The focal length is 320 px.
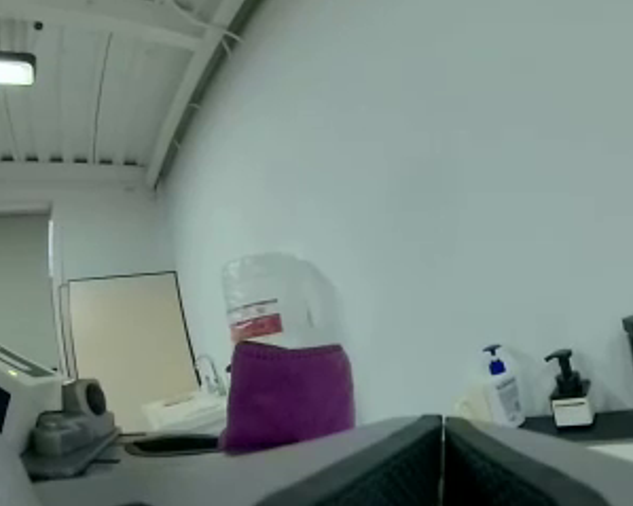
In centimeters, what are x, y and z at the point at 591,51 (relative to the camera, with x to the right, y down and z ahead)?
(47.6, -40.0, 39.1)

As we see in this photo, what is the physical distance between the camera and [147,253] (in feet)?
9.888

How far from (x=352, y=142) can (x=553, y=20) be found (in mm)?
629

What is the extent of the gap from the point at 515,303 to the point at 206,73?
243.7cm

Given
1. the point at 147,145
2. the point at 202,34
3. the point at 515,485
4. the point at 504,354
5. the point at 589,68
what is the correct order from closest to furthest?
1. the point at 515,485
2. the point at 589,68
3. the point at 504,354
4. the point at 202,34
5. the point at 147,145

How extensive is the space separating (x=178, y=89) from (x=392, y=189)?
2.017 m

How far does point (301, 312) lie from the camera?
1134mm

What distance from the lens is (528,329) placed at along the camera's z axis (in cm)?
52.6

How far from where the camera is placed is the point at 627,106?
34.9 cm

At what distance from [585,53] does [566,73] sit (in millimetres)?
55

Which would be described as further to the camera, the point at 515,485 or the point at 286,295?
the point at 286,295

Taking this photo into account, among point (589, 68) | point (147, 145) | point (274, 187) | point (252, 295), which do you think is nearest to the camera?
point (589, 68)

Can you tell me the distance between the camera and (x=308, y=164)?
114.4cm

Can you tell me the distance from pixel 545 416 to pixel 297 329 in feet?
2.594

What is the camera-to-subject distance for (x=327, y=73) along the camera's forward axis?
106.3cm

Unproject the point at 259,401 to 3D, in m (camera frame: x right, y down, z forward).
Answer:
(-0.032, 0.074, 0.161)

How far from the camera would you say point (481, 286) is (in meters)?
0.614

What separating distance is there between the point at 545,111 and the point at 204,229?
203.6cm

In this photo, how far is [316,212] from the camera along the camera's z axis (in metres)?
1.104

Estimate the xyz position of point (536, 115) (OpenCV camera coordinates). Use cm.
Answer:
(41.0, -28.4, 49.6)

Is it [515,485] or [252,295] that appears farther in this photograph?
[252,295]

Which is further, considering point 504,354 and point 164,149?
point 164,149

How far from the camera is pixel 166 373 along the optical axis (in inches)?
102.56
